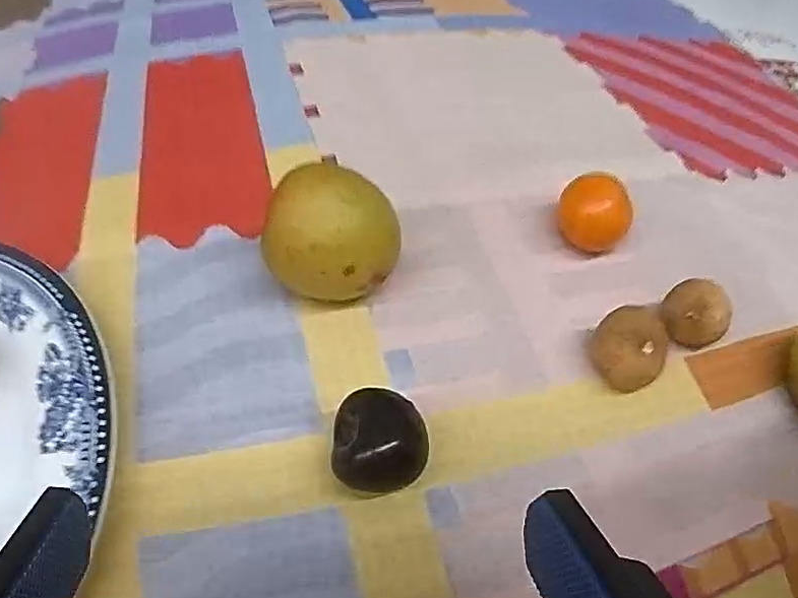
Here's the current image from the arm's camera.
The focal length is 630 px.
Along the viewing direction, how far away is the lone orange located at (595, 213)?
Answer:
Its depth is about 22.2 centimetres.
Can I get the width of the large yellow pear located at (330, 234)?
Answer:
Around 4.6 centimetres across.
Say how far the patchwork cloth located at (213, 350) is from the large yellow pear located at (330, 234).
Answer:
roughly 5.8 centimetres
